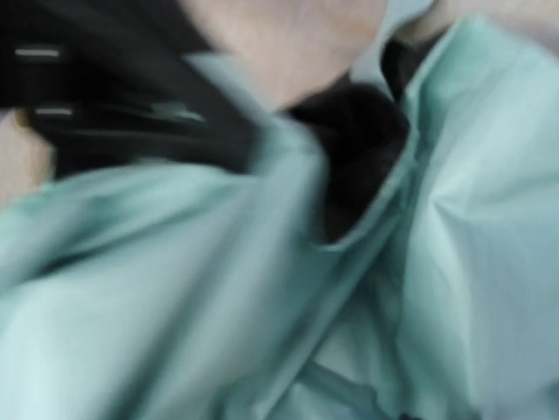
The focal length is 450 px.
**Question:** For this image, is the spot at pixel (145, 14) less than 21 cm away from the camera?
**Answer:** Yes

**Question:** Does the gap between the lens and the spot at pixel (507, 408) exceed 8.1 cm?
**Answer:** Yes

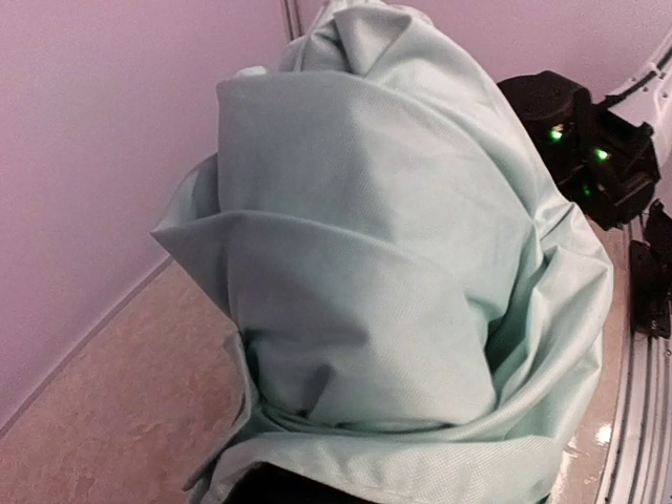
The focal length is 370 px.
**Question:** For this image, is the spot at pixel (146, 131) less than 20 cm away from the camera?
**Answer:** No

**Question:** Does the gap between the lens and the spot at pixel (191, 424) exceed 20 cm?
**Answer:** Yes

